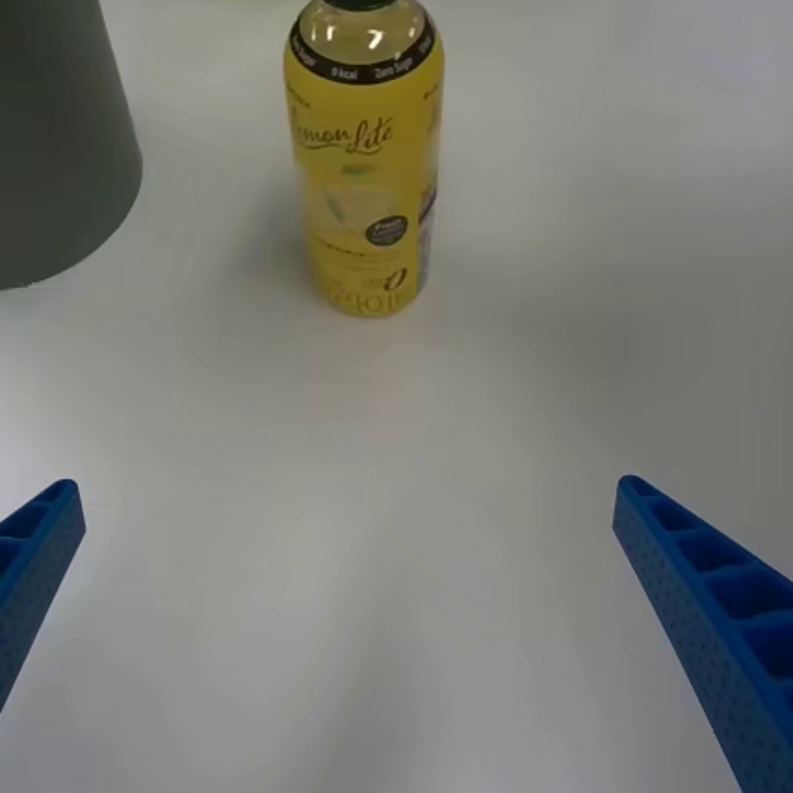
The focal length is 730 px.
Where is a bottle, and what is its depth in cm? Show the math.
Location: (364, 78)
Edge pixels: (288, 108), (439, 108)
Size in the image = 439 - 288 = 151 px
Real size ≈ 5.9 cm
Distance = focal length × real size / size in the image = 730 × 5.9 / 151 = 28.5 cm
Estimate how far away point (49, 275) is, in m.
0.420
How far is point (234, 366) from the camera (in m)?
0.383
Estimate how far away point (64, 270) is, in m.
0.423
